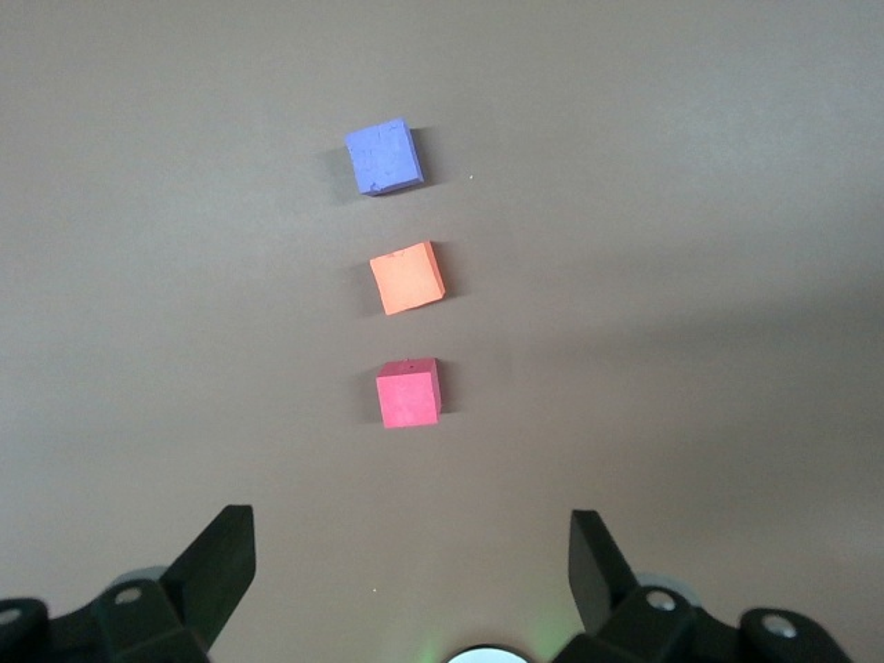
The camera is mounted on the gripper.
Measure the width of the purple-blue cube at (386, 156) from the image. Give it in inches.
2.6 in
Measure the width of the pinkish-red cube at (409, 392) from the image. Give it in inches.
2.7 in
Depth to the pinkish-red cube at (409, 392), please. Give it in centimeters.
57.8 cm
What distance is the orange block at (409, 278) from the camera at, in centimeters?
56.8 cm
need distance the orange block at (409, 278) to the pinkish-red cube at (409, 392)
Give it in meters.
0.123 m
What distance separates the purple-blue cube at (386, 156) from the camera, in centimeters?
52.8 cm
